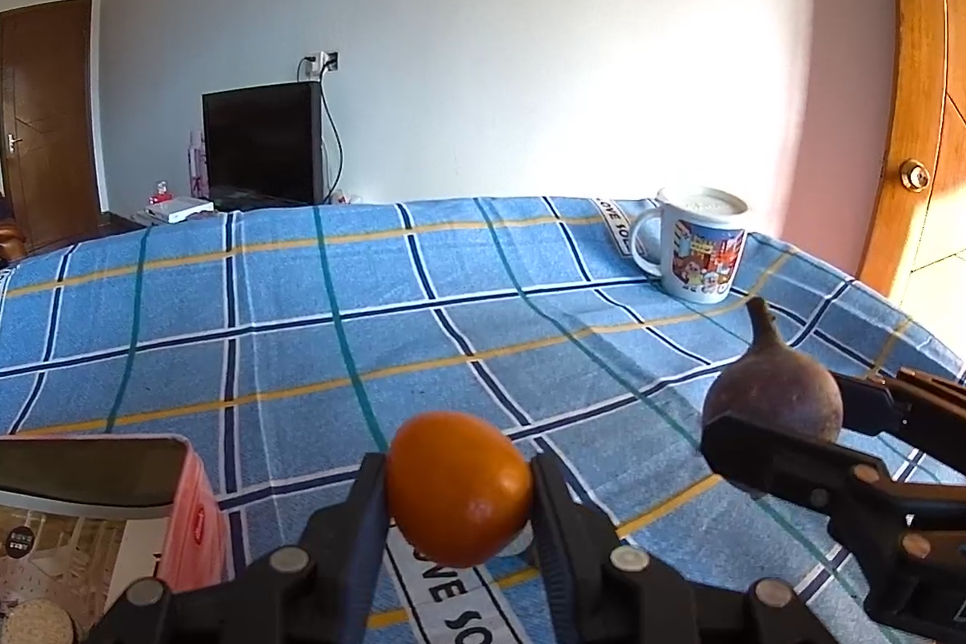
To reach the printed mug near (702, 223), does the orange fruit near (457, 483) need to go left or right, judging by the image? right
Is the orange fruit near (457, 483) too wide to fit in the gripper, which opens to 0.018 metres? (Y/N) Y.
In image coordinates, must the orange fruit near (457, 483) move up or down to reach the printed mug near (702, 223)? up
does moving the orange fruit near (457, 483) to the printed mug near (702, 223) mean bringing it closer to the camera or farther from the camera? farther
